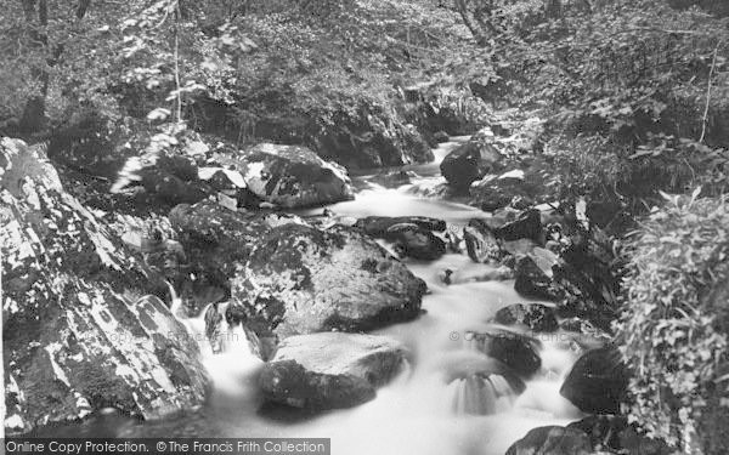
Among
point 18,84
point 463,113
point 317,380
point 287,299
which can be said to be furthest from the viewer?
point 463,113

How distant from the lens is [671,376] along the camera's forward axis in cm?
367

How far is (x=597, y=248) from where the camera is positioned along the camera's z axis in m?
8.91

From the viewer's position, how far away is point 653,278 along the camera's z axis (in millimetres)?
3701

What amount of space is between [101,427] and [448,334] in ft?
14.2

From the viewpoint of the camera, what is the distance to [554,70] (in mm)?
7539

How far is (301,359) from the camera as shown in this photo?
6684mm

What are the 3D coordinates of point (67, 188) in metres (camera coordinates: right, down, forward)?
(-4.83, -0.63, 9.35)

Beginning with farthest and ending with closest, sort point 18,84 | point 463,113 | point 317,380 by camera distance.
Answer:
1. point 463,113
2. point 18,84
3. point 317,380

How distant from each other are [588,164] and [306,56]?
667cm

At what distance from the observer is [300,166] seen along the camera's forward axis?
42.5 ft

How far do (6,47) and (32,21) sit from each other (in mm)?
605

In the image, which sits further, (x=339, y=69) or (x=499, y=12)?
(x=339, y=69)

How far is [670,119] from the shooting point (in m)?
6.87

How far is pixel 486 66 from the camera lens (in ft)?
26.0

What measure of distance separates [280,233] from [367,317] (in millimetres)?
1969

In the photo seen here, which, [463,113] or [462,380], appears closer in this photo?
[462,380]

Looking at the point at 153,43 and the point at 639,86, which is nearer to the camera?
the point at 639,86

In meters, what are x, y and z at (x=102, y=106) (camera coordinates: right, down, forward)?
(-4.45, -2.06, 9.78)

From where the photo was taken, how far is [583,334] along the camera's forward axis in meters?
7.51

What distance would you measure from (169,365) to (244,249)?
2.79 m

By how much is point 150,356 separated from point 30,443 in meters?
1.38

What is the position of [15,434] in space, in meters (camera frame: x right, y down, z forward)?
(-3.44, 2.05, 5.68)
